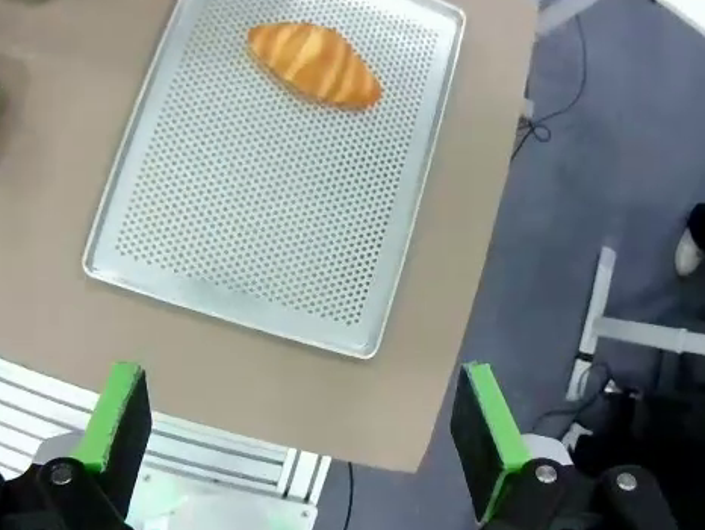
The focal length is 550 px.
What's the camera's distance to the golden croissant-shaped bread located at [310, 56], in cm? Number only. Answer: 51.3
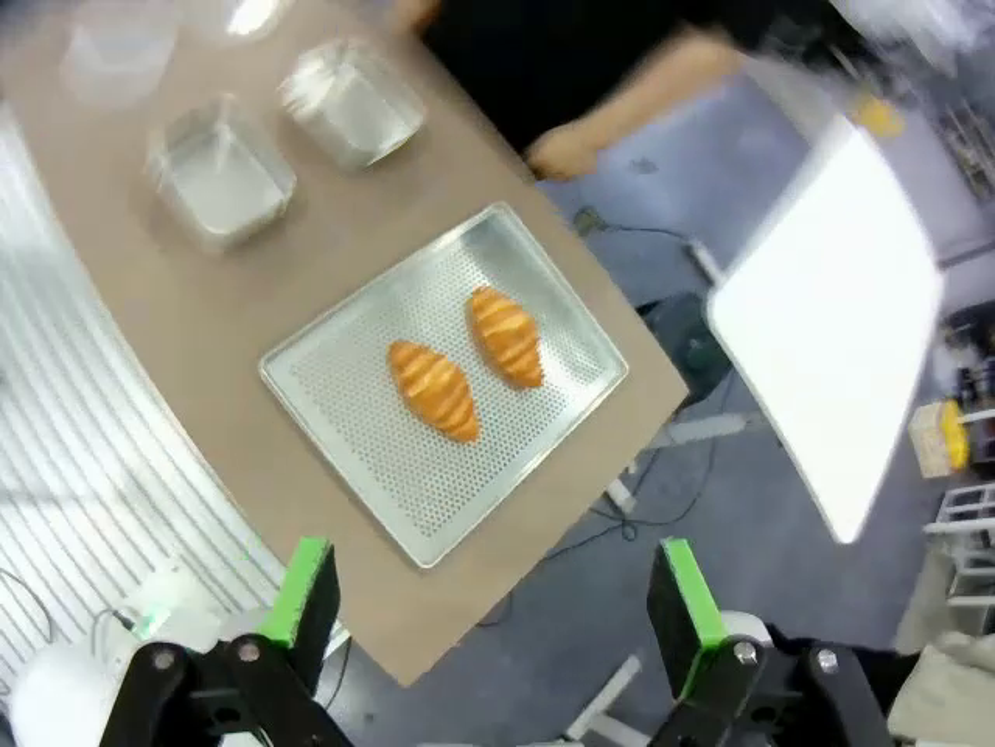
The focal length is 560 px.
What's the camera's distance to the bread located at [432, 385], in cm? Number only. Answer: 63.7
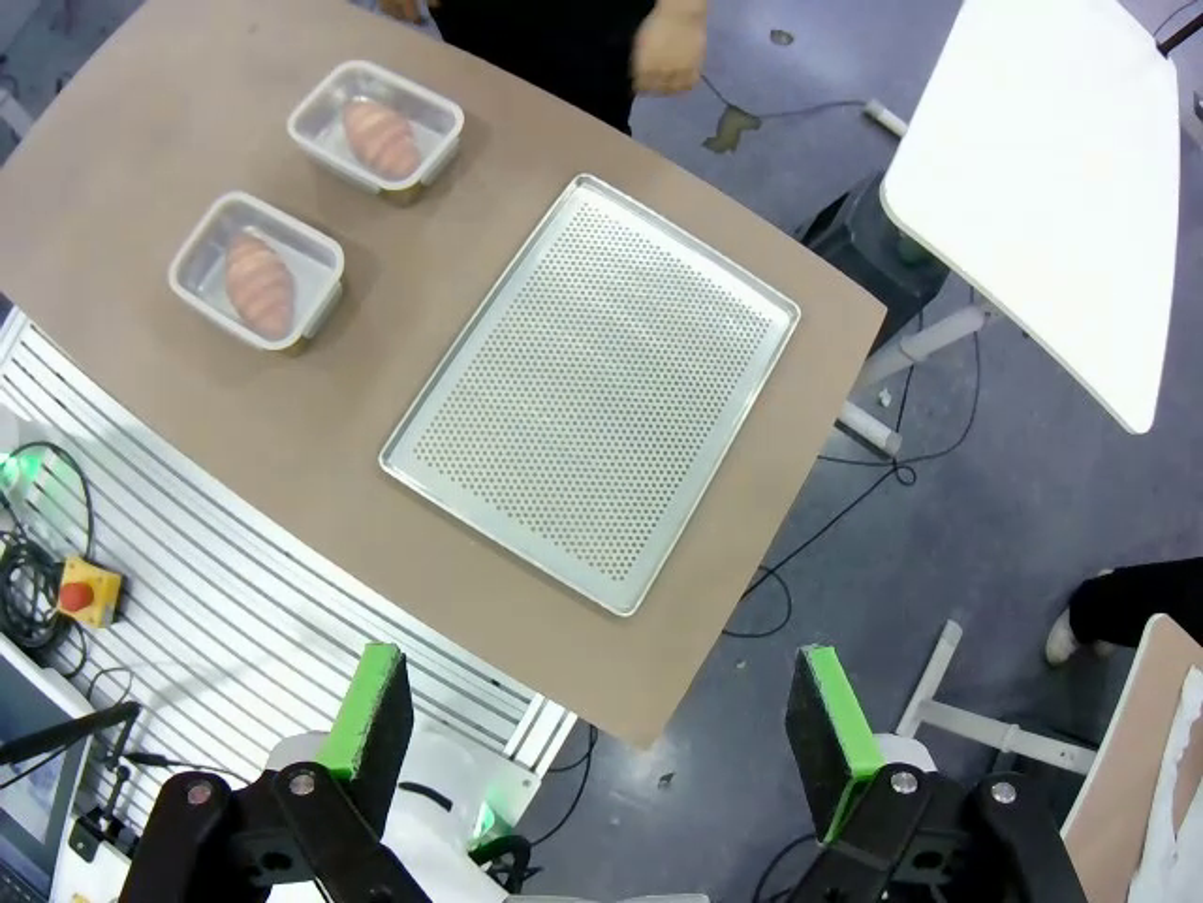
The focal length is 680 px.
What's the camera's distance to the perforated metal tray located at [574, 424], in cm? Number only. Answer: 71.4
